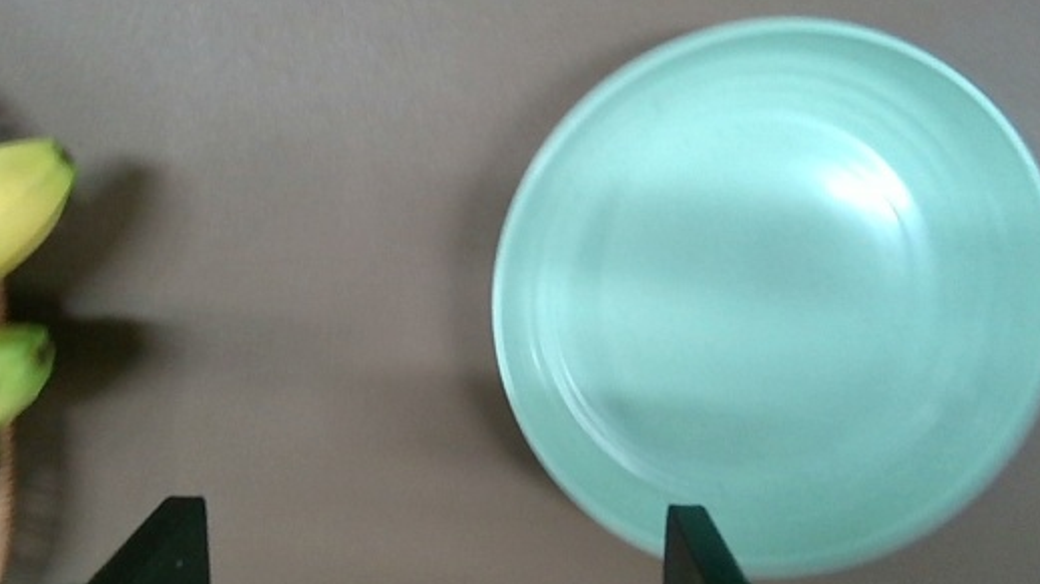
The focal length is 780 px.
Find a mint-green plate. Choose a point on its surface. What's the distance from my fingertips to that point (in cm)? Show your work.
Where the fingertips would meet: pixel (437, 547), depth ≈ 16.4 cm
Mint-green plate: pixel (782, 275), depth ≈ 29.6 cm
Ahead = object depth - fingertip depth = 29.6 - 16.4 = 13.2 cm
Right of the fingertips ≈ 12.3 cm
Down from the fingertips ≈ -5.4 cm
Distance = sqrt(ahead^2 + right^2 + down^2) = sqrt(13.2^2 + 12.3^2 + (-5.4)^2) = 18.8 cm
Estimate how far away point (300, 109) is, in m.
0.295
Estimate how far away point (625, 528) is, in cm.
28.6
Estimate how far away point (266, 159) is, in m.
0.298
